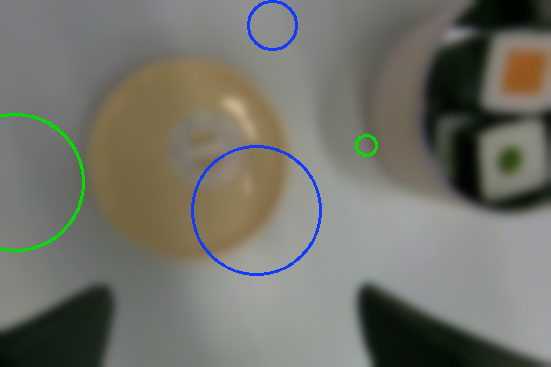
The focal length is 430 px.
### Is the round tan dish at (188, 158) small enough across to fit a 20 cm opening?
yes

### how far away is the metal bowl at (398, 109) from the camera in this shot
22.6 cm

